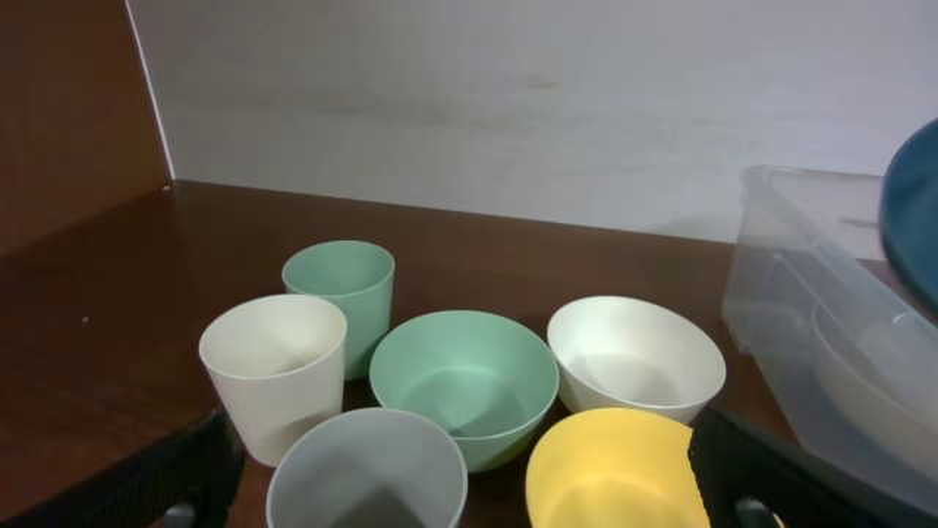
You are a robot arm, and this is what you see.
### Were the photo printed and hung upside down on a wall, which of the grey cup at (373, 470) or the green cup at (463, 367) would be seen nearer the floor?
the green cup

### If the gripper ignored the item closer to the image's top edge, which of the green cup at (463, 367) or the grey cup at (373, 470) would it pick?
the grey cup

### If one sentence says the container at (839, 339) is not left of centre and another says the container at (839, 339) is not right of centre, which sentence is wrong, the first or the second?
the second

